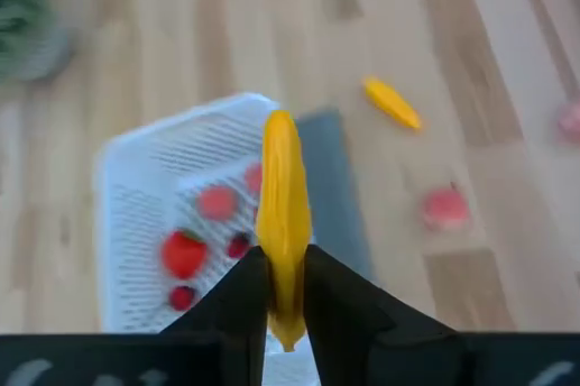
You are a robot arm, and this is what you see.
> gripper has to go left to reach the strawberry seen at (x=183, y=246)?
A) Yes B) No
A)
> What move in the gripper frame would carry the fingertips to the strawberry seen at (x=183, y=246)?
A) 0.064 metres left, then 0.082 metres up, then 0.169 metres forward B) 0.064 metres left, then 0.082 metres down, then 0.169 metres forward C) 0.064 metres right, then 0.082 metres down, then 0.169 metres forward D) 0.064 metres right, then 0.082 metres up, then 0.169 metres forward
B)
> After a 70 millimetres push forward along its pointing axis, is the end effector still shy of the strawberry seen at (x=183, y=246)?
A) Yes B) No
A)
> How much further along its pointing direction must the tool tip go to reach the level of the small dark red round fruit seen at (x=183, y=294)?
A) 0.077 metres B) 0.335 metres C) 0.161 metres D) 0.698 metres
C)
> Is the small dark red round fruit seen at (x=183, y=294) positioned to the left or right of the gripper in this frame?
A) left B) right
A)
